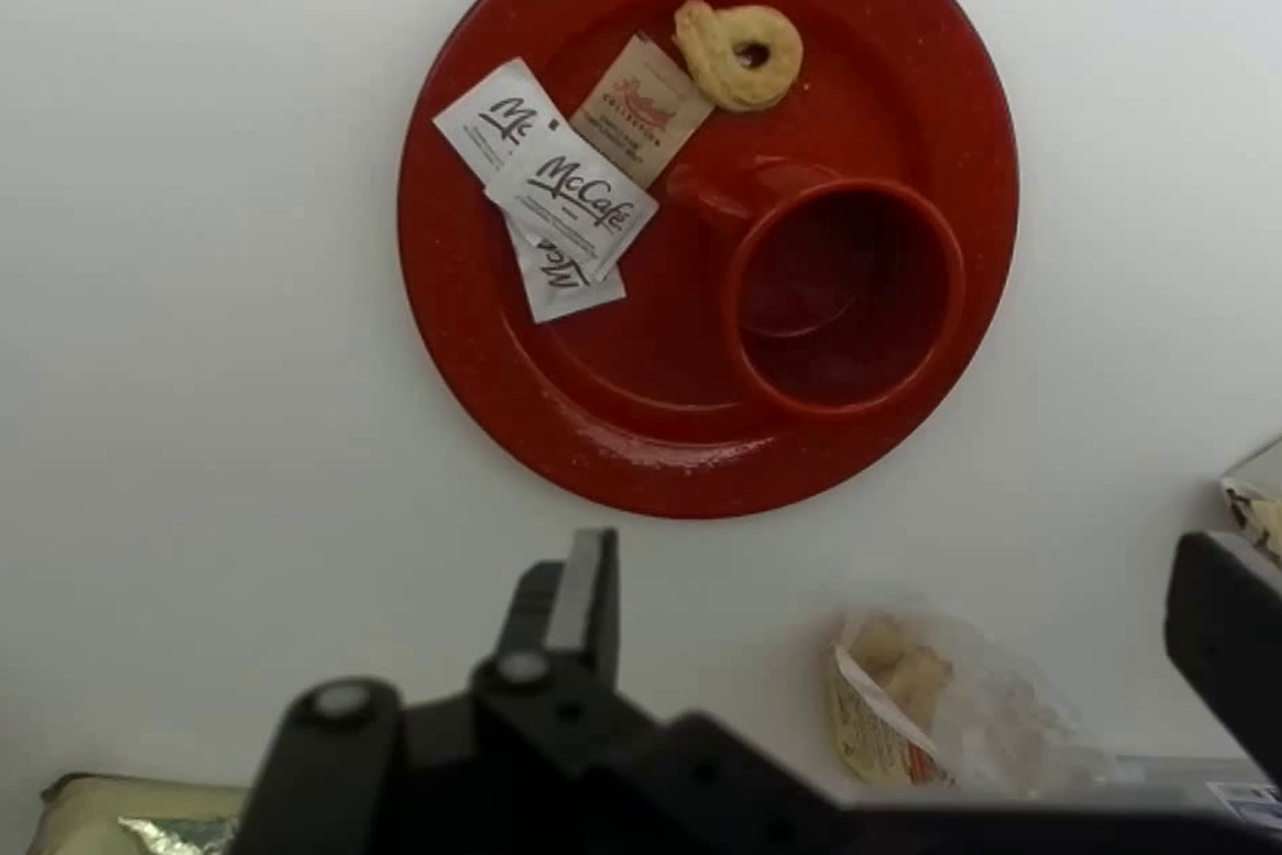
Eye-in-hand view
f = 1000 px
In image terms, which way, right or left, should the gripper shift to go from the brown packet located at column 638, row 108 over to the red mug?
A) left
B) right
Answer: B
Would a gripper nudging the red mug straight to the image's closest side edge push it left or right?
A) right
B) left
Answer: A
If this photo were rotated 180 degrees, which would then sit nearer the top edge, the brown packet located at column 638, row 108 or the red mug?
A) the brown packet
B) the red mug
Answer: B
